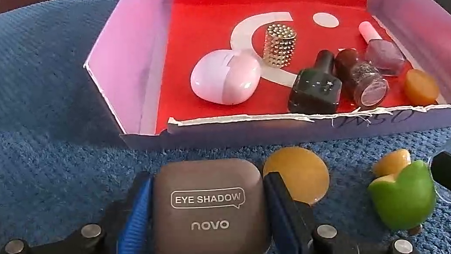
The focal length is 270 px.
If the image's left-right axis were reversed, which side of the gold studded cylinder located at column 279, row 46 would the glittery bottle located at column 360, row 78 be on: right or left?
left

Splitting the picture with one vertical line so the glittery bottle located at column 360, row 78 and the gold studded cylinder located at column 279, row 46 land on different sides, which side gets the glittery bottle located at column 360, row 78: left or right?
right

Would a person facing the camera need to reach to their right to get the tray located at column 122, row 49?
yes

If the pink cap located at column 368, row 31 were nudged slightly leftward in the image, would it get farther sideways from the orange disc?
no

If the camera were focused on the gold studded cylinder located at column 279, row 46, would switching to the orange disc mean focusing nearer?
yes

